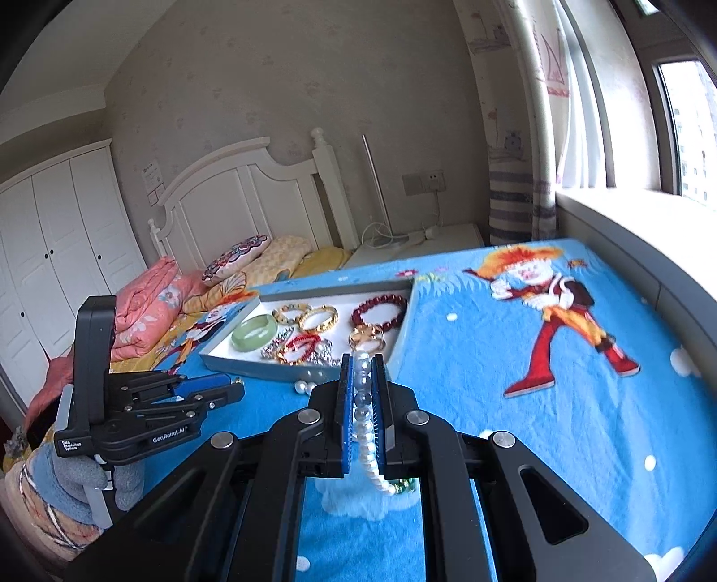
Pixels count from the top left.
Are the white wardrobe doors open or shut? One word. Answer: Shut
which is nearer, the surface at <415, 461> or the surface at <334, 74> Answer: the surface at <415, 461>
Looking at this photo, what's the depth of the surface at <296, 241>? Round it. Answer: 126 centimeters
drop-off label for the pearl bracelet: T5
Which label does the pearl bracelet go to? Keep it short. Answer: Label T5
nearer the camera? the patterned pillow at <236, 260> or the surface at <348, 325> Answer: the surface at <348, 325>
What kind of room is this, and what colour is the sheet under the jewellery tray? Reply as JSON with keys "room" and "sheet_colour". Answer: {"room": "bedroom", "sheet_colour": "blue"}
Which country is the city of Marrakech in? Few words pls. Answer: Morocco
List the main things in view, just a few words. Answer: bracelets in a tray, bed, pillows, wardrobe, curtain, window, grippers
